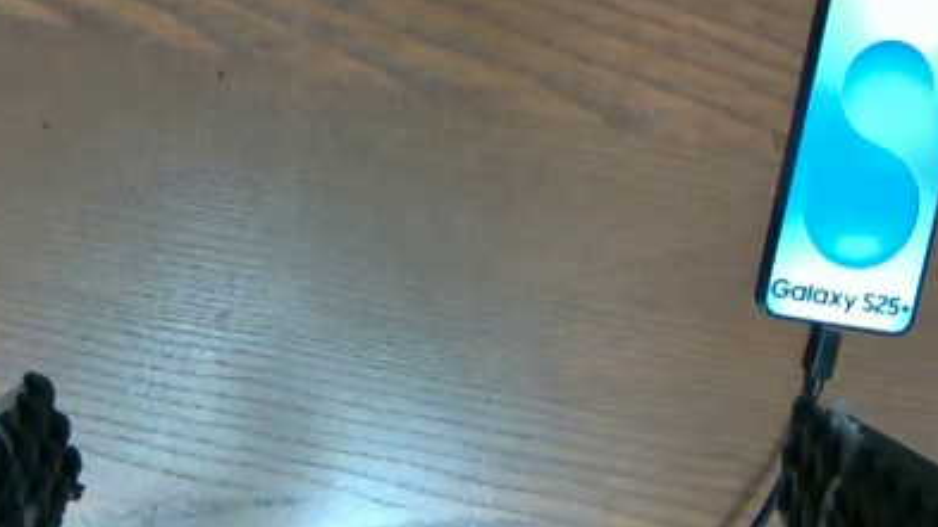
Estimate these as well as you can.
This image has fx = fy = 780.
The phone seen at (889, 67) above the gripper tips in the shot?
yes
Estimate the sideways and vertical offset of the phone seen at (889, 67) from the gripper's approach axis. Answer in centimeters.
right: 20.0 cm and down: 3.3 cm
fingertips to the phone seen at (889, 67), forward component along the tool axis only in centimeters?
approx. 25.4 cm
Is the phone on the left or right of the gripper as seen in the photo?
right
